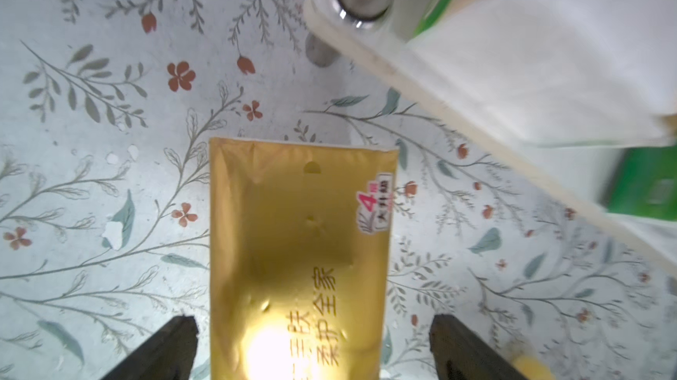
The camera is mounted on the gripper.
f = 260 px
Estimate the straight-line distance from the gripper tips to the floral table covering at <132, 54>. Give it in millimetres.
approximately 164 mm

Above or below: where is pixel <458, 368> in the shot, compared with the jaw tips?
below

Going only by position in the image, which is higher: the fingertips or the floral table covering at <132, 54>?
the floral table covering at <132, 54>

